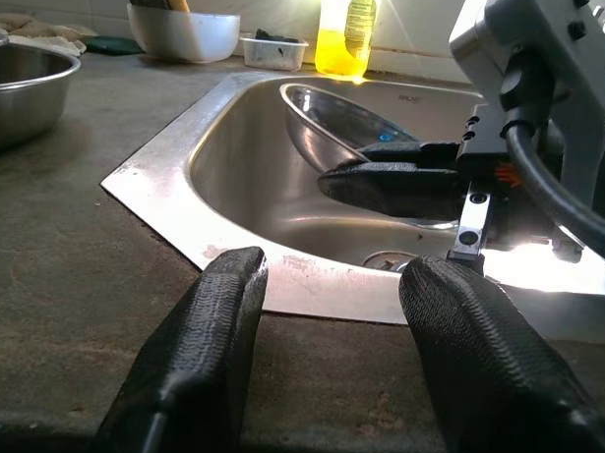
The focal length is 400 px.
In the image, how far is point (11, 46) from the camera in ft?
0.83

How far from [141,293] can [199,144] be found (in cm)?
13.3

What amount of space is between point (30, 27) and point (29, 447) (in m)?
0.62

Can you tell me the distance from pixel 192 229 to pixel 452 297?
0.09m

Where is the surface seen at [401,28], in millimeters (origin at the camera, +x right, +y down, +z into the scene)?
(135, -270, 547)

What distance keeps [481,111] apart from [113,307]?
0.15 metres

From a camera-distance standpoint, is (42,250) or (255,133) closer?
(42,250)

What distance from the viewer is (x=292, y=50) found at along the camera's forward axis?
1.617 feet

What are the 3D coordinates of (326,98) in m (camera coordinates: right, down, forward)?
(0.018, -0.098, 0.310)

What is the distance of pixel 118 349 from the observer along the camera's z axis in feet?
0.29

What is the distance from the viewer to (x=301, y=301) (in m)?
0.11

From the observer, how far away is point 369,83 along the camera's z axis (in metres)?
0.53

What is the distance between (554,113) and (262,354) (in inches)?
4.34

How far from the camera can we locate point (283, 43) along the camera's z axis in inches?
19.07

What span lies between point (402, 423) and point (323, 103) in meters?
0.27

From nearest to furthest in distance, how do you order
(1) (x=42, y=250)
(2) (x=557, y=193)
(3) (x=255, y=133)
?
(2) (x=557, y=193) < (1) (x=42, y=250) < (3) (x=255, y=133)

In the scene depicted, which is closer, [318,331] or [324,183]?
[318,331]

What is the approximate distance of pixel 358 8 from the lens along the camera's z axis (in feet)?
1.57

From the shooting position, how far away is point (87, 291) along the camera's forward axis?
4.14 inches

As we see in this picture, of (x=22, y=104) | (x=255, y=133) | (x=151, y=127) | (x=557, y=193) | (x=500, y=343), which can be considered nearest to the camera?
(x=500, y=343)

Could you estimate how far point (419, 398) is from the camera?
0.08m

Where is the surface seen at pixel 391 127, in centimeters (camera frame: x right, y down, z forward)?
(7.2, -8.1, 32.8)
